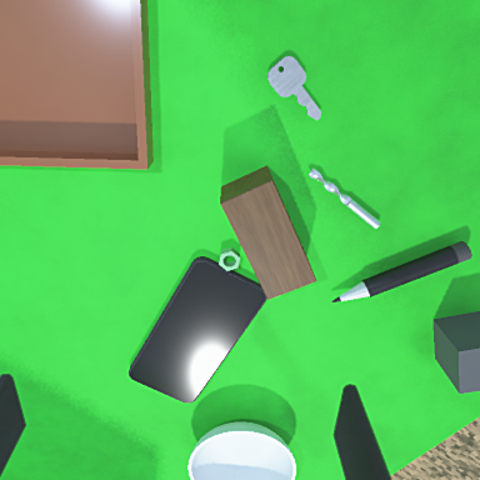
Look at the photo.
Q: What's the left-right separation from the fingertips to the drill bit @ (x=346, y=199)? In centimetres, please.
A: right 10.8 cm
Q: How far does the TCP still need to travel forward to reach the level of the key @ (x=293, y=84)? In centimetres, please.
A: 22.3 cm
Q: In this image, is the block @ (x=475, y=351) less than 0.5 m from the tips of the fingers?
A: yes
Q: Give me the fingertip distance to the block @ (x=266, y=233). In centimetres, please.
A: 18.7 cm
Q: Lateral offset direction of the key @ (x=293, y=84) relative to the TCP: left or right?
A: right
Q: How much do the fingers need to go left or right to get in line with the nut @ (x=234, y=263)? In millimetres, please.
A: right 23 mm
